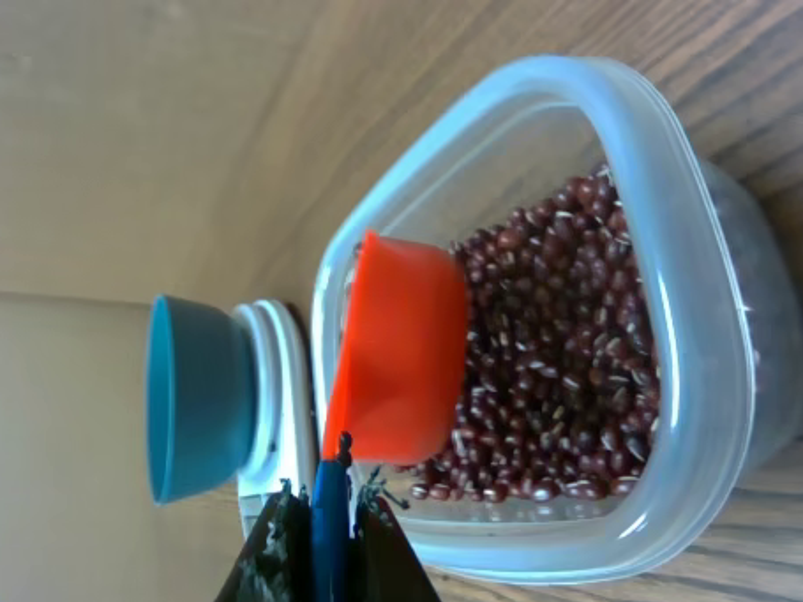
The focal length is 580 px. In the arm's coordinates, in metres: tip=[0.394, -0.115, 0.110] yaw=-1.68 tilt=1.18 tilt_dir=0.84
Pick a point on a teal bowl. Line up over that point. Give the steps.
Teal bowl: at (200, 353)
Going straight down, the gripper lands at: (760, 479)
Error right in the image ~ -0.320 m
Error up in the image ~ 0.051 m
Image right, in the arm's axes = (cos(yaw), sin(yaw)) = (cos(-1.68), sin(-1.68)) = (-0.109, -0.994)
Image up, in the arm's axes = (-sin(yaw), cos(yaw)) = (0.994, -0.109)
Move = error right * image right + error up * image up = -0.320 * (-0.109, -0.994) + 0.051 * (0.994, -0.109) = (0.086, 0.313) m
Target = tip + move = (0.394, -0.115) + (0.086, 0.313) = (0.480, 0.198) m
Distance to move = sqrt(0.086**2 + 0.313**2) = 0.325 m
Lined up already (within 0.02 m)? 0.325 >= 0.02, so no
